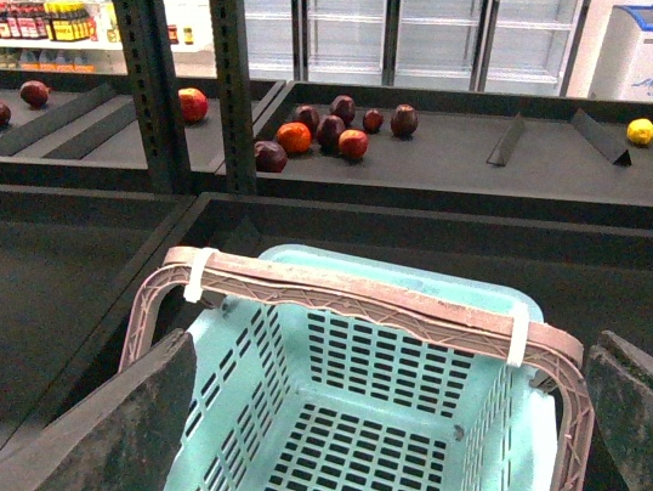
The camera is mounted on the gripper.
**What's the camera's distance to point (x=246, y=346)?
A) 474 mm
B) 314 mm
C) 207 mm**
A

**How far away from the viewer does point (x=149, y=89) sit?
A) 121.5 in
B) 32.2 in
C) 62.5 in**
B

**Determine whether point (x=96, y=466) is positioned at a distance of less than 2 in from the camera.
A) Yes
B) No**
B

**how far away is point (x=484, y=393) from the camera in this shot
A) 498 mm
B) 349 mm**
A

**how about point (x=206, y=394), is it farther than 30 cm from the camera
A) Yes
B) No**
A

